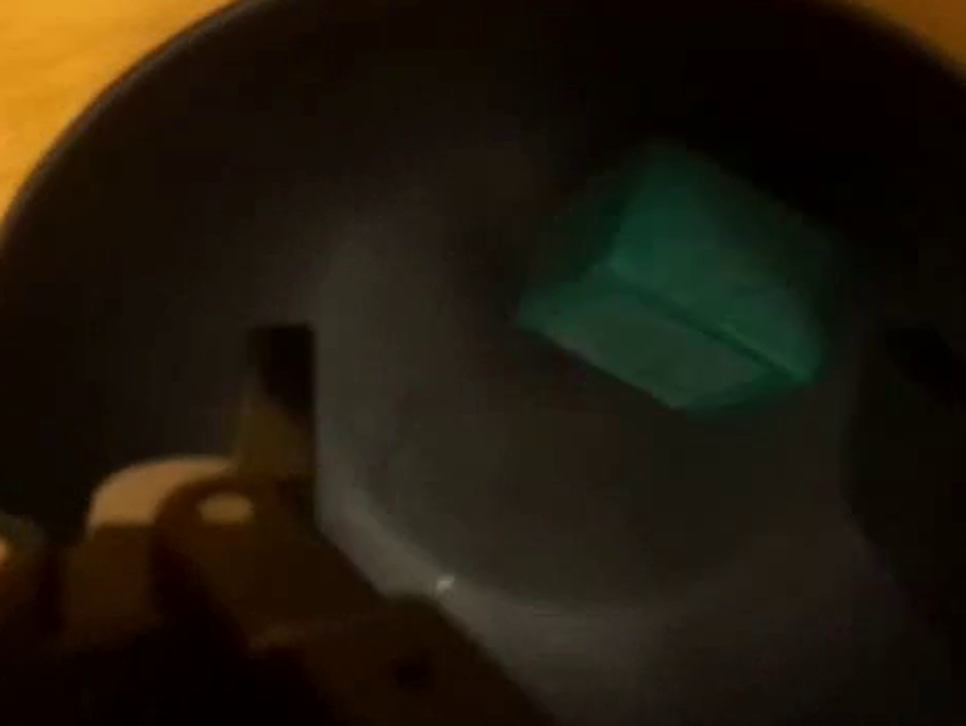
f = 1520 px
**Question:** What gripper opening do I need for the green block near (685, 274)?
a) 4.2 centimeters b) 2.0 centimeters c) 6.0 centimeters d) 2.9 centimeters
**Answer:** a

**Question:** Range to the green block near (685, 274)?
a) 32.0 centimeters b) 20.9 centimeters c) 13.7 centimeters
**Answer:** b

